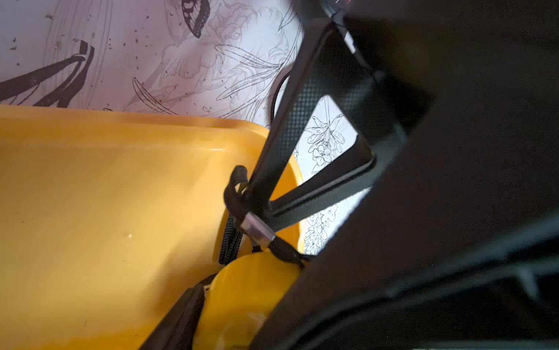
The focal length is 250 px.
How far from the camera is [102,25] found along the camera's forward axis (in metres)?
0.173

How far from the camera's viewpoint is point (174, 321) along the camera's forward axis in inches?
3.03

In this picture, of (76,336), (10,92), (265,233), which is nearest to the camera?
(265,233)

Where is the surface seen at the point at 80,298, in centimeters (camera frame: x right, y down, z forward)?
(-14.6, 8.5, 18.3)

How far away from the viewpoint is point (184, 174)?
0.660 ft

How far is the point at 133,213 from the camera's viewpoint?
0.625 feet

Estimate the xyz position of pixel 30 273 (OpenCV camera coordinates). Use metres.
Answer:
(-0.172, 0.064, 0.171)

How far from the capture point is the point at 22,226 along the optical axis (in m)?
0.167

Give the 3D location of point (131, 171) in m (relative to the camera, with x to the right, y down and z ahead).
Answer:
(-0.113, -0.003, 0.188)

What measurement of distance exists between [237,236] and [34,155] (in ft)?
0.499

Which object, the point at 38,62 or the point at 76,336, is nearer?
the point at 38,62

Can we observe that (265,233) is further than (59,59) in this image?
No

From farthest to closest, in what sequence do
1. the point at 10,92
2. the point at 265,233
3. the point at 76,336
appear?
the point at 76,336, the point at 10,92, the point at 265,233

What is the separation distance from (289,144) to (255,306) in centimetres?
5.5

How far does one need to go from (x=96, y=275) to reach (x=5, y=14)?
0.176 m

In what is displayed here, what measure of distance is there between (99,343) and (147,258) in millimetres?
62

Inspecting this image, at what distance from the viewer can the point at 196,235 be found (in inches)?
8.20

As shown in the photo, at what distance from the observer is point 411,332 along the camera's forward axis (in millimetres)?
56

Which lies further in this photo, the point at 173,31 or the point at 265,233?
the point at 173,31

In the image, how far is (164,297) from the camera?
0.203 m

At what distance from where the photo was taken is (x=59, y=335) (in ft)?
0.588

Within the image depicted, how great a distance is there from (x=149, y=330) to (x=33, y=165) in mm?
140

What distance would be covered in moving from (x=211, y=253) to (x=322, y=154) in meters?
0.134
